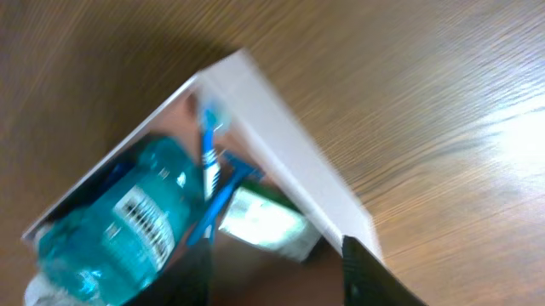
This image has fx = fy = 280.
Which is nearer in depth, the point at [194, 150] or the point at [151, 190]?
The point at [151, 190].
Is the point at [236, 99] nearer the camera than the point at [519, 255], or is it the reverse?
The point at [236, 99].
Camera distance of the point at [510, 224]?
About 0.245 m.
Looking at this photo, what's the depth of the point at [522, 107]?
About 0.199 m.
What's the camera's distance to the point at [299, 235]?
About 0.246 m.
